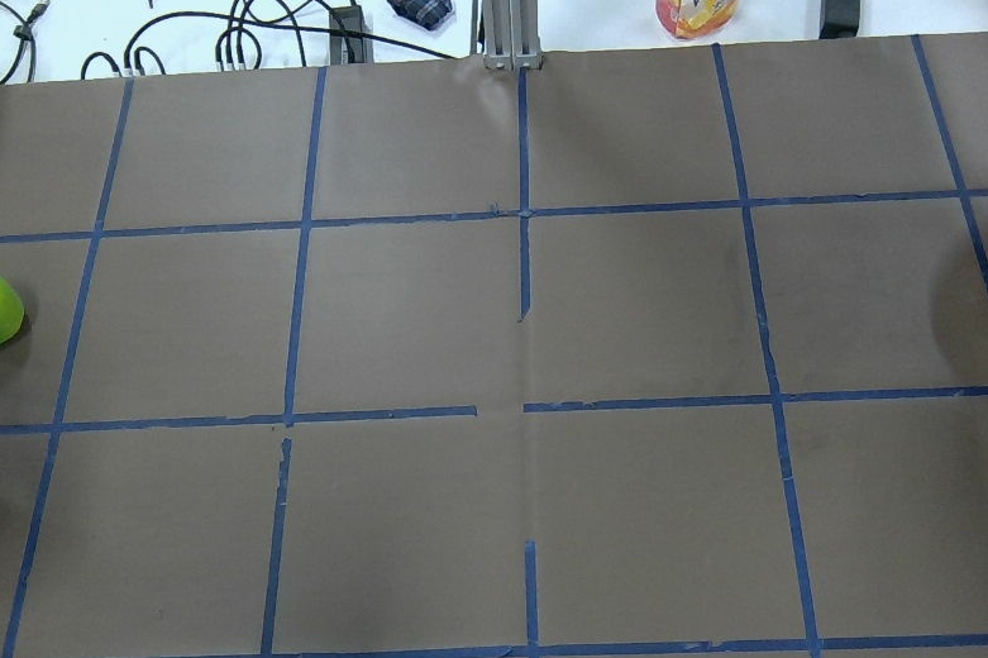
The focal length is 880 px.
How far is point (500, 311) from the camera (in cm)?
93.5
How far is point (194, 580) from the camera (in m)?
0.830
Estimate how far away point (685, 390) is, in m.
0.881
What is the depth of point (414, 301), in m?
0.943
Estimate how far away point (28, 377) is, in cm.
93.2
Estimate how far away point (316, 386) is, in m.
0.907
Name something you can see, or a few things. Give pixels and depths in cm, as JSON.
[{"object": "orange juice bottle", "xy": [690, 1], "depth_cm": 116.3}, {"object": "dark blue small pouch", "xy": [426, 6], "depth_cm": 120.4}]
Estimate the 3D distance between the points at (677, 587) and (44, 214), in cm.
82.6
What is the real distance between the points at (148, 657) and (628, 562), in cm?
44.5
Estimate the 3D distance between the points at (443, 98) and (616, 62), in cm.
21.3
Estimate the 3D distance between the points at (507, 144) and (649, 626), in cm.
57.4
